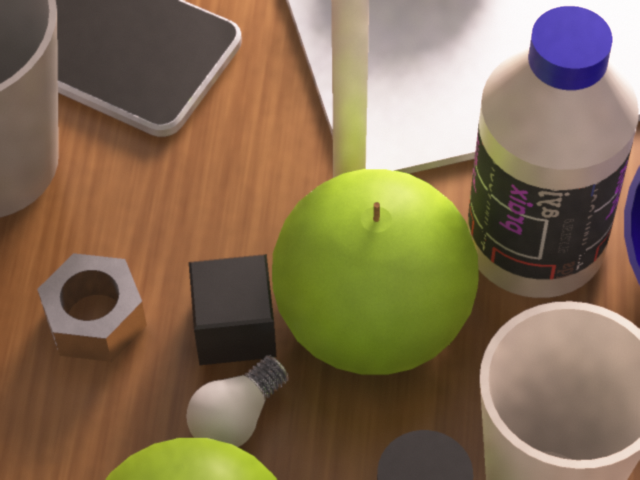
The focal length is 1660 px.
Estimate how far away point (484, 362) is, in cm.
58.0
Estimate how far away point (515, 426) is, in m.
0.645
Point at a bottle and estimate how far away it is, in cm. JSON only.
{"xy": [551, 156], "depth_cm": 62.9}
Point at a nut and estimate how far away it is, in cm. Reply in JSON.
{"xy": [81, 285], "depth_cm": 70.5}
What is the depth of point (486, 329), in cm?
70.2
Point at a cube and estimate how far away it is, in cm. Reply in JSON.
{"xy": [232, 309], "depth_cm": 67.2}
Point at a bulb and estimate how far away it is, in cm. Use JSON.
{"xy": [234, 403], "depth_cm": 65.5}
